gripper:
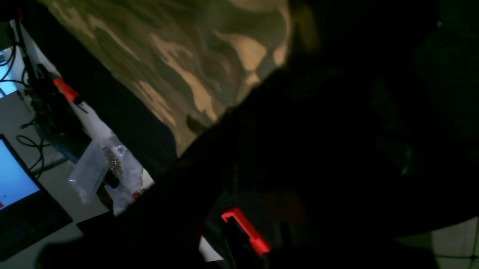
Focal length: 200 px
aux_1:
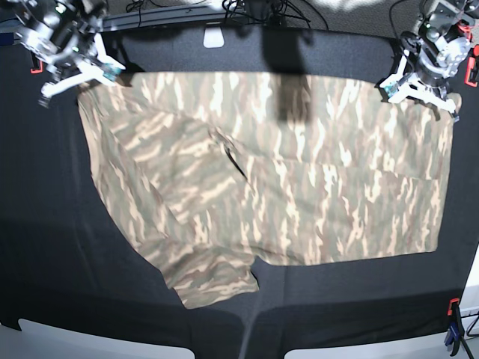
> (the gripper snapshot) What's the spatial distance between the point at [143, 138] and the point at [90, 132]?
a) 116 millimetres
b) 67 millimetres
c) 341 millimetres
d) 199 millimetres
c
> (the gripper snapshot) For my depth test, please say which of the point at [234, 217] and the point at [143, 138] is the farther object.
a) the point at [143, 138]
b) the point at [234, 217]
a
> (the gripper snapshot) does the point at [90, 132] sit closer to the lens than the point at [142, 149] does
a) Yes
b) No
b
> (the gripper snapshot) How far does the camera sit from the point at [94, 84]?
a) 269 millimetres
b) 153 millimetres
a
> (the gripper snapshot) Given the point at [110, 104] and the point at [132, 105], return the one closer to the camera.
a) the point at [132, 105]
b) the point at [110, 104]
a
